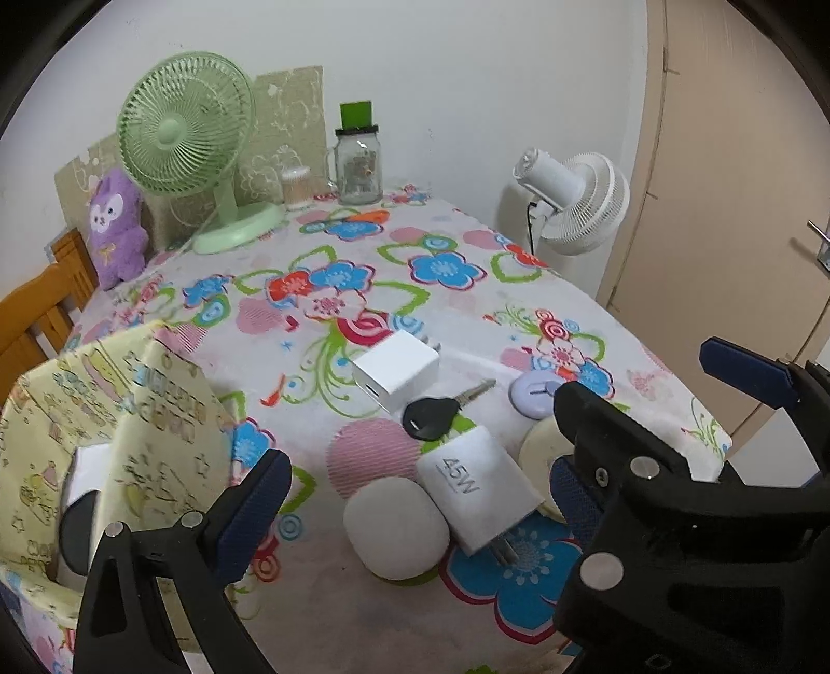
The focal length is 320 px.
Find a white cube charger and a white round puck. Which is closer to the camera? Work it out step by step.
White cube charger: at (397, 373), depth: about 19.8 cm
White round puck: at (397, 529), depth: about 13.8 cm
Depths: 13.8 < 19.8
Closer: white round puck
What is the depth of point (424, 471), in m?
0.154
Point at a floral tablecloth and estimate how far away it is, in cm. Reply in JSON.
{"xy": [363, 290], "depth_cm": 30.2}
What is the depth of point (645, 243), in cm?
89.2
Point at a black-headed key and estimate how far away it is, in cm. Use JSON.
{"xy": [431, 418], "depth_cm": 19.9}
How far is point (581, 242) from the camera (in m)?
0.612
